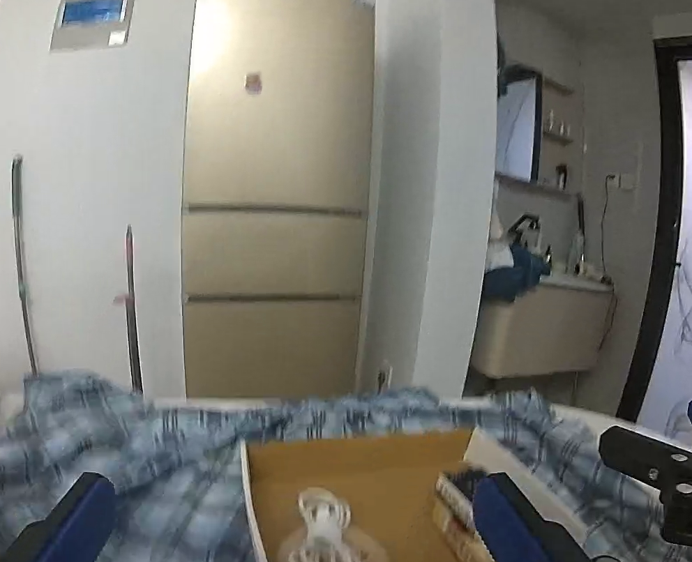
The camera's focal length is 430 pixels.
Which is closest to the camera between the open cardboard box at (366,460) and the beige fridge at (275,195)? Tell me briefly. The open cardboard box.
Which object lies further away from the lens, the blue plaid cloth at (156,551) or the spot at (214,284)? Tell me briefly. The spot at (214,284) lies farther out.
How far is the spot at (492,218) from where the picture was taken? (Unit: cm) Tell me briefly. Maybe 150.2cm.
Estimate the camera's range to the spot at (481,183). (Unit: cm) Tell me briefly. It's about 143.1cm away.
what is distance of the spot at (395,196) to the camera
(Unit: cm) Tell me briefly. Around 165.7cm.
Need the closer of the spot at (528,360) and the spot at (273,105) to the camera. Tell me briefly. The spot at (273,105) is closer.
